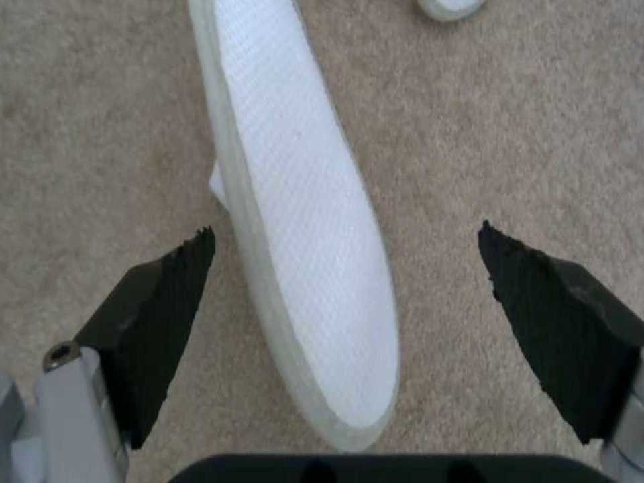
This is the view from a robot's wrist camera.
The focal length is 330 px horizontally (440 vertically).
[INFO] the slipper @ (x=302, y=222) z-depth: 15 centimeters
[INFO] farther item, the spot at pixel (x=558, y=84) vs the spot at pixel (x=474, y=337): The spot at pixel (x=558, y=84)
[INFO] closer to camera (the spot at pixel (x=449, y=49) vs the spot at pixel (x=332, y=339)): The spot at pixel (x=332, y=339)
